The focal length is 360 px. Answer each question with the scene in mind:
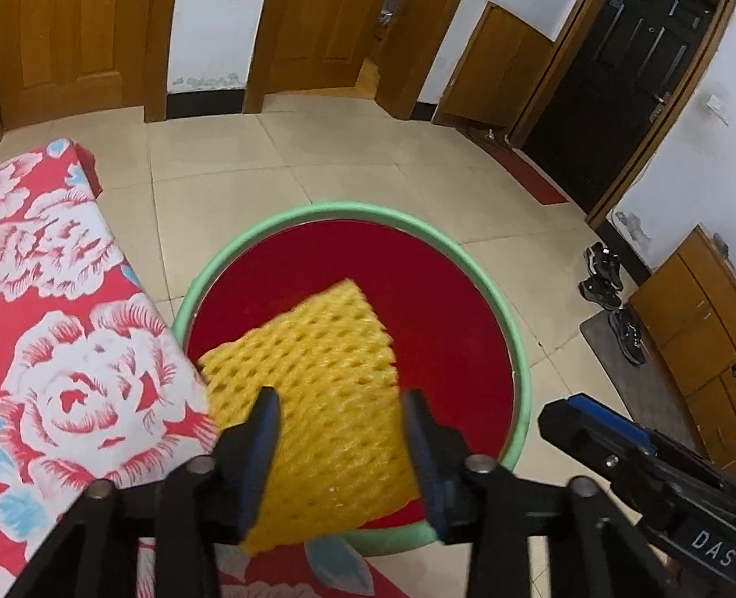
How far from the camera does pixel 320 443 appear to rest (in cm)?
11.8

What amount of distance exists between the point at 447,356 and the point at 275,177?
1.06 meters

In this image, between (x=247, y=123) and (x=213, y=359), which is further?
(x=247, y=123)

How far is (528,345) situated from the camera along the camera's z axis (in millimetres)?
1058

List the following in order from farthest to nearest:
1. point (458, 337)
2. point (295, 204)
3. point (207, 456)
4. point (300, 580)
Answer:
point (295, 204)
point (458, 337)
point (300, 580)
point (207, 456)

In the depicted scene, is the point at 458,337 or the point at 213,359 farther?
the point at 458,337

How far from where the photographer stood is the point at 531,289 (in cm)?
125.7

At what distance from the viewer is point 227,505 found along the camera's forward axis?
0.07 metres

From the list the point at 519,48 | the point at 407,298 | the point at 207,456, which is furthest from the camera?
the point at 519,48

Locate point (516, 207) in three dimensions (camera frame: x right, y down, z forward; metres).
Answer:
(0.753, -0.459, 1.661)

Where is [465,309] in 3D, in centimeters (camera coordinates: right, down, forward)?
(8.2, 0.9, 29.4)

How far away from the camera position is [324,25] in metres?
1.51

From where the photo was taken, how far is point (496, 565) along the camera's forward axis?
0.156 feet

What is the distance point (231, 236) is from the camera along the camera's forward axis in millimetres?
948

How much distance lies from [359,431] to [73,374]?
13.2 centimetres

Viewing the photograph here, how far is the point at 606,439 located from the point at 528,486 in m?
0.06

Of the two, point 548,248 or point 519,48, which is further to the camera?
point 519,48

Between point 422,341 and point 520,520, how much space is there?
293 mm

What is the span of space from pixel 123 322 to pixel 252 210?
967 mm

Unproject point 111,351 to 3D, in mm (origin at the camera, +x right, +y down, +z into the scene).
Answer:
(-119, 24, 135)

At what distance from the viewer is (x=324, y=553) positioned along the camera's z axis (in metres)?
0.12

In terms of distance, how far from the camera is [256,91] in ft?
4.48

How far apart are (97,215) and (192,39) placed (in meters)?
1.37
